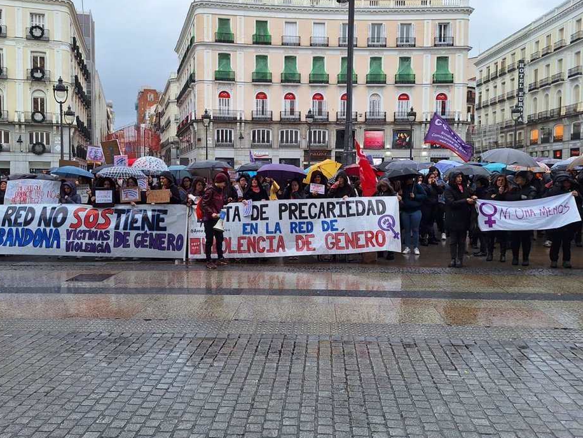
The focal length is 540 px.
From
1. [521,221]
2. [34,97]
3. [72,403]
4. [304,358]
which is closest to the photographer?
[72,403]

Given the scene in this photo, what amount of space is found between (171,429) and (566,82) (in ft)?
191

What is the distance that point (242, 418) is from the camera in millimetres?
3980

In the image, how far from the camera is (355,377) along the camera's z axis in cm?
478

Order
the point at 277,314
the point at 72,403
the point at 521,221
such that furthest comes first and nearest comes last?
the point at 521,221, the point at 277,314, the point at 72,403

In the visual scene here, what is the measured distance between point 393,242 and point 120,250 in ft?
17.9

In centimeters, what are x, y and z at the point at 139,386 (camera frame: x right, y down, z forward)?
(-128, 140, 454)

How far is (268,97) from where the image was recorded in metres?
49.9

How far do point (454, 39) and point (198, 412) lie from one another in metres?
51.6

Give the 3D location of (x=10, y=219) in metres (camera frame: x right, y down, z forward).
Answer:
(-5.83, 0.01, 10.95)

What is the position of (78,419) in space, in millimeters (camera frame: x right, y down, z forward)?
(-1546, 1455, 3898)

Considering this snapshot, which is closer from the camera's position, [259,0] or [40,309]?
[40,309]

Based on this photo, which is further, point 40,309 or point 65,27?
point 65,27

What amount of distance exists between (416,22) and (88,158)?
119 feet

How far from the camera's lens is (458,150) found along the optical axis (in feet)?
46.6

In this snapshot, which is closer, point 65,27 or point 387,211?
point 387,211

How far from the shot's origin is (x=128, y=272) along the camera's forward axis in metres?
9.55

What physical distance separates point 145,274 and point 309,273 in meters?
2.86

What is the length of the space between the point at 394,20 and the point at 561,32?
17.4 metres

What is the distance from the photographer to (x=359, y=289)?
27.1ft

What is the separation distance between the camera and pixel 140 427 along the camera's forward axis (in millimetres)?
3814

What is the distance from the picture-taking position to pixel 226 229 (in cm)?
1067

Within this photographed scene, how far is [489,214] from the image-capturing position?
1061 centimetres
